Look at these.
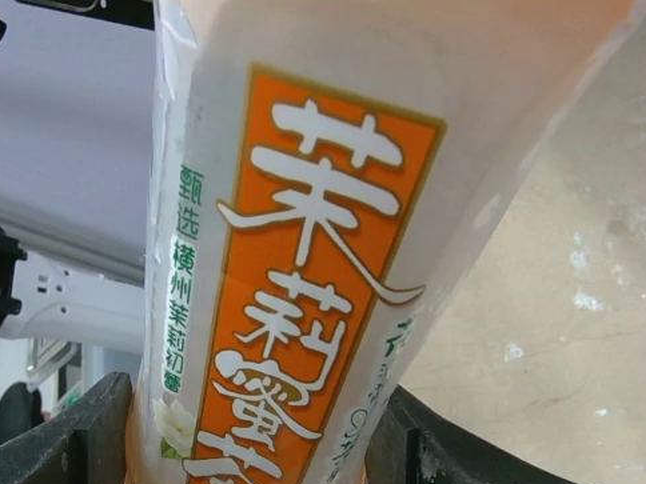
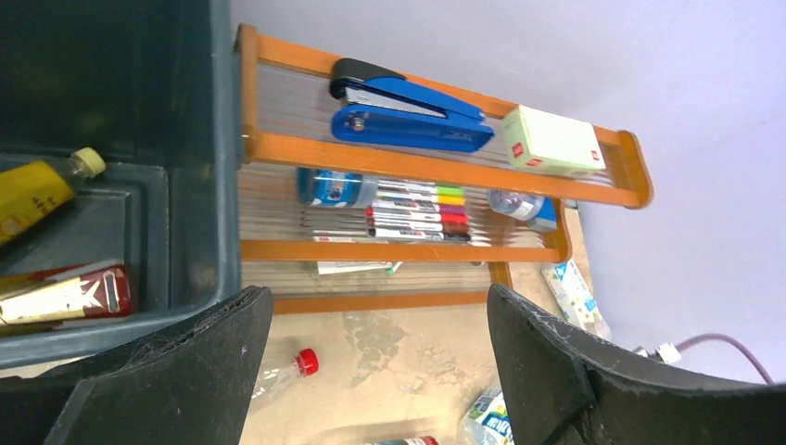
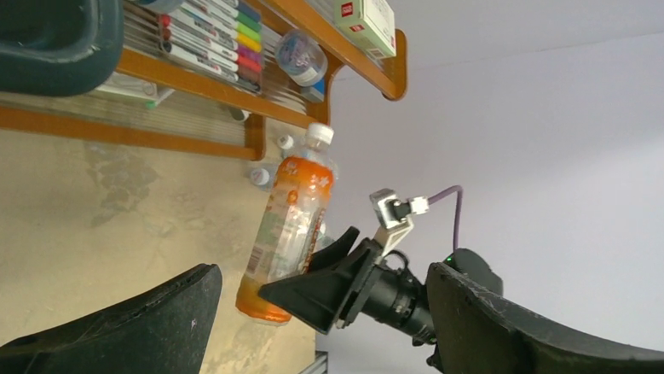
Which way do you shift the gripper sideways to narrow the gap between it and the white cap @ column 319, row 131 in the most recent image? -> Left
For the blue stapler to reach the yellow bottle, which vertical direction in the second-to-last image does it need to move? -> Down
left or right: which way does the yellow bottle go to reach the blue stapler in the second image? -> Right
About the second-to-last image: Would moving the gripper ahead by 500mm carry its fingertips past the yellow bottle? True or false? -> True
